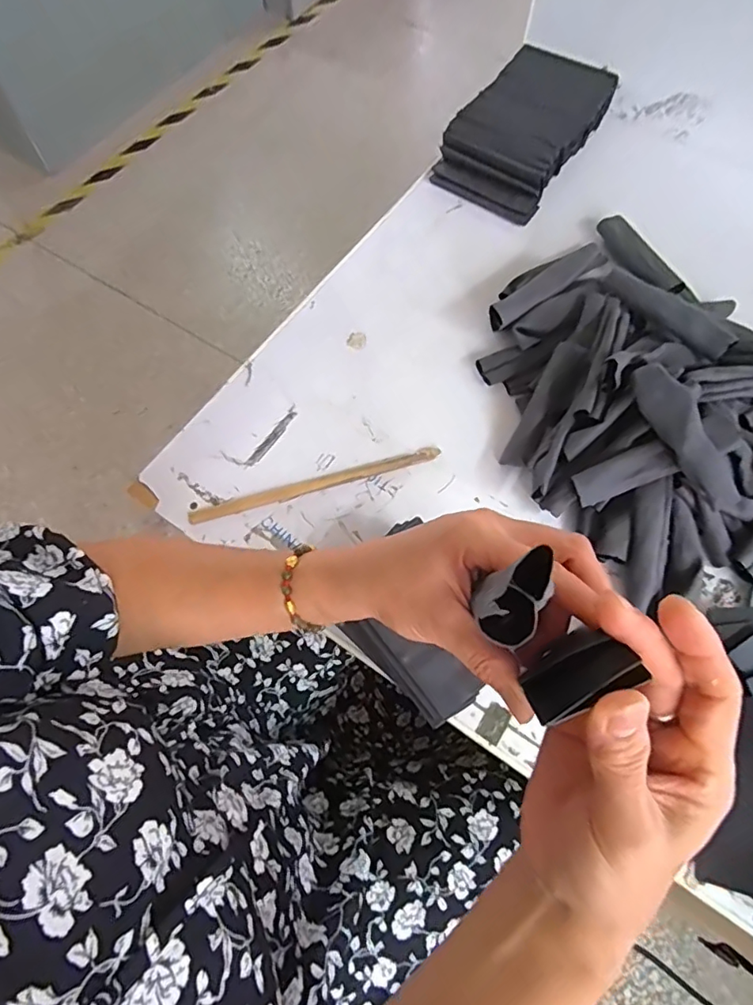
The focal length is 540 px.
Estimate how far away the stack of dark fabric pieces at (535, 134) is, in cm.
75.7
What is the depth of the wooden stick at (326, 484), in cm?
57.0
